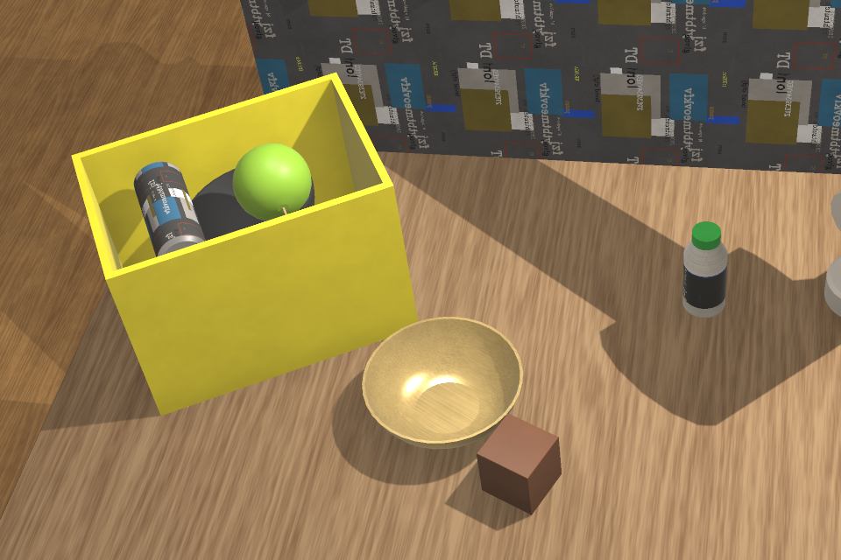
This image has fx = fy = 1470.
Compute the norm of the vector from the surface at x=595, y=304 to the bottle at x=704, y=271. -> Around 0.14 metres.
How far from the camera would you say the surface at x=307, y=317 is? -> Around 1.57 metres.
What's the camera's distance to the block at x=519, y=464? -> Around 1.42 metres.
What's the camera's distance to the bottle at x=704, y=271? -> Around 1.55 metres.
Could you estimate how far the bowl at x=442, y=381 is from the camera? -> Around 1.58 metres.
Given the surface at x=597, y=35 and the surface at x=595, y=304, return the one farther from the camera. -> The surface at x=597, y=35.
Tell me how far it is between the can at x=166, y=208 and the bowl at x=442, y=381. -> Around 0.35 metres.
